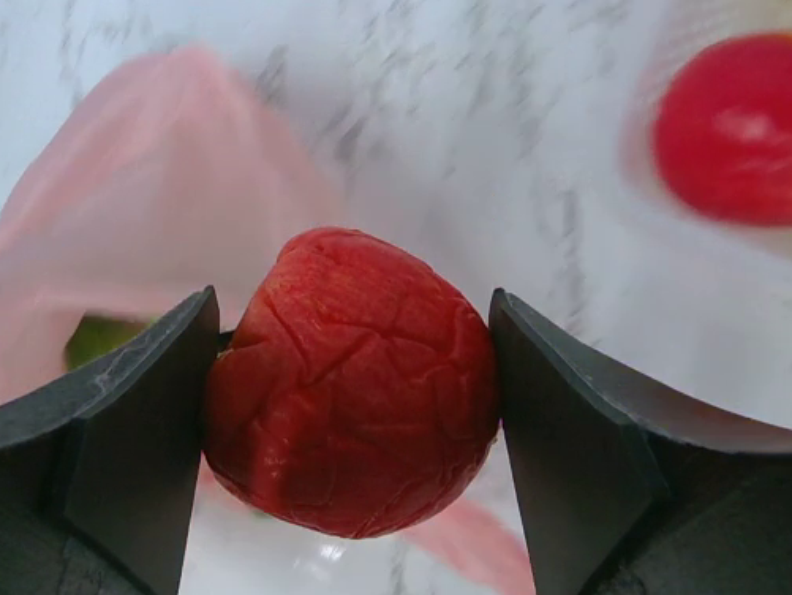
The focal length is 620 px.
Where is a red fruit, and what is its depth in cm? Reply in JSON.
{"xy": [353, 396], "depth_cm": 11.2}
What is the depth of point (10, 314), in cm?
26.0
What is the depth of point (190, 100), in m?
0.346
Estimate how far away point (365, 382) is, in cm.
11.4
